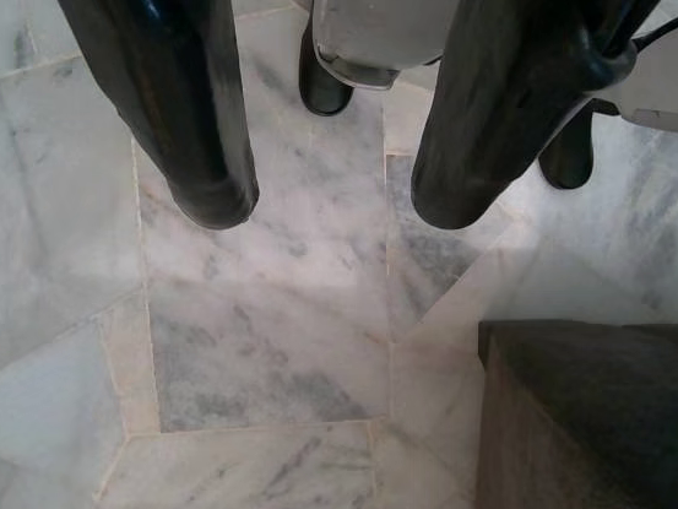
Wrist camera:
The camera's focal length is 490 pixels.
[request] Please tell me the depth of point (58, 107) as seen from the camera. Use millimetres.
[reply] 590 millimetres
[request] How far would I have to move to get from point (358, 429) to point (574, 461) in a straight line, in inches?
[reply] 15.7 inches
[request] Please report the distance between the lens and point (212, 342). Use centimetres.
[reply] 64.4 centimetres
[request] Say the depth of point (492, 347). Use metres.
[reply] 0.543 metres
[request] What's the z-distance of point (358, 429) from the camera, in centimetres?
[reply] 67.9 centimetres
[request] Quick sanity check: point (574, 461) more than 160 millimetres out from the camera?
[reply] yes
